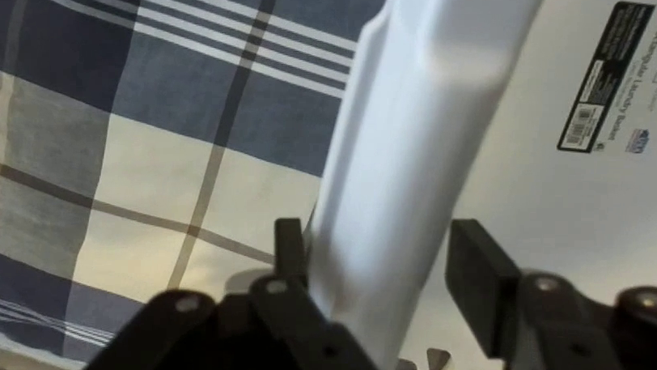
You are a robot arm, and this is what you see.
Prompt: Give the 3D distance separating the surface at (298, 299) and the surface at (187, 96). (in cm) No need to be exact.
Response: about 32 cm

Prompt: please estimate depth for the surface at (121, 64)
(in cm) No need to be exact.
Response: about 40 cm

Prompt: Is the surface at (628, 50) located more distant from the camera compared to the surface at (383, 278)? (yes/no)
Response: yes

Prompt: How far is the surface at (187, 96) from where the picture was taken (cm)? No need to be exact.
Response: about 41 cm

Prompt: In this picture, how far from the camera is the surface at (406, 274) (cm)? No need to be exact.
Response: about 15 cm

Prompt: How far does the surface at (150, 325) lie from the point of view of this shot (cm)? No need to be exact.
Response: about 11 cm

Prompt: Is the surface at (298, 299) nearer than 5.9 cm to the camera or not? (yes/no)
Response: no

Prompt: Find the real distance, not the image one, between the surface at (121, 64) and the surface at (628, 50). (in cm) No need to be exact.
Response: about 33 cm

